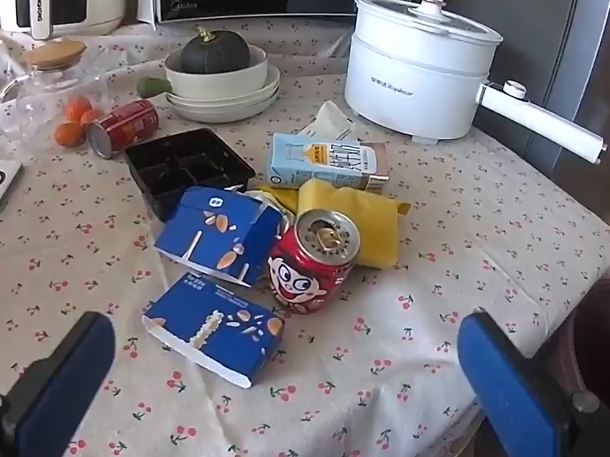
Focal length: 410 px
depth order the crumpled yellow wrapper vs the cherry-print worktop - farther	the crumpled yellow wrapper
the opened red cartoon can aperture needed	5.4 centimetres
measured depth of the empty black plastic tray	43.3 centimetres
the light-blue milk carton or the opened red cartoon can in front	the opened red cartoon can
